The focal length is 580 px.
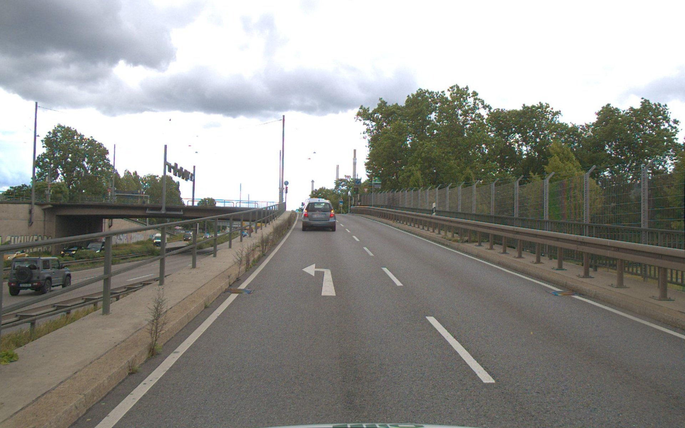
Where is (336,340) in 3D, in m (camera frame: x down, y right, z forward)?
(1.45, -0.14, 6.74)

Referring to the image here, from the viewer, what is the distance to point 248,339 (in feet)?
22.2

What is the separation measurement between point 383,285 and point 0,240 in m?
65.2

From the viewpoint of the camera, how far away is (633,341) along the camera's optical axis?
6.89m

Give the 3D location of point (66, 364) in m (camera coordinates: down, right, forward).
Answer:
(1.31, -2.52, 5.15)

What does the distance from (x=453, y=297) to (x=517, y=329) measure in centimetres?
259

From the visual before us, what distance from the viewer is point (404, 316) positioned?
8.32m

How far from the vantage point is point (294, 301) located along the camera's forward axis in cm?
940

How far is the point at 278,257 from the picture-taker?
54.5 ft

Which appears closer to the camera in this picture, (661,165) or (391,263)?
(661,165)

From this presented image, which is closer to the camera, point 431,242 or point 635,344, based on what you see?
point 635,344

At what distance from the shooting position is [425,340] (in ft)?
22.1

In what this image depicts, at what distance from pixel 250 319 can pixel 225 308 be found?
87 cm

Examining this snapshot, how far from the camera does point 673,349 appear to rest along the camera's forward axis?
6503mm

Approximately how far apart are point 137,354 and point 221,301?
3.80 m

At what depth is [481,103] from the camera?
63.2 metres

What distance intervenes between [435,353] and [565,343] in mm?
1686

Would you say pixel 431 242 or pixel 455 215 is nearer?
pixel 431 242

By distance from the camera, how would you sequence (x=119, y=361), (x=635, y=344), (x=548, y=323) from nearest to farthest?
1. (x=119, y=361)
2. (x=635, y=344)
3. (x=548, y=323)

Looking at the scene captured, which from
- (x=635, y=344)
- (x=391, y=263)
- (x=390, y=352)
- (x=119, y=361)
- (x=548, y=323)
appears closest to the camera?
(x=119, y=361)

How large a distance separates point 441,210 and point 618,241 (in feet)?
64.5

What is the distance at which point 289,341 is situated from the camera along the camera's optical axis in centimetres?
674

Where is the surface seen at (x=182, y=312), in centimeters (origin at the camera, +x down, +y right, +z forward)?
(129, -222, 768)
